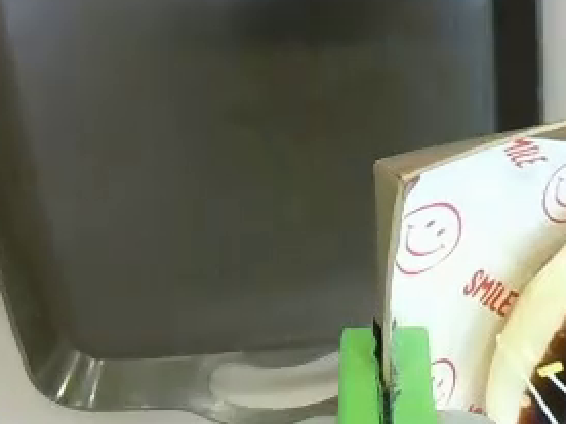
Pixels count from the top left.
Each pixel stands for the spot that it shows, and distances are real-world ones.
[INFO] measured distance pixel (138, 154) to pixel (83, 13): 8 cm
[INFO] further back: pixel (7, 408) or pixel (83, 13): Pixel (7, 408)
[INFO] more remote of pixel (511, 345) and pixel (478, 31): Pixel (478, 31)
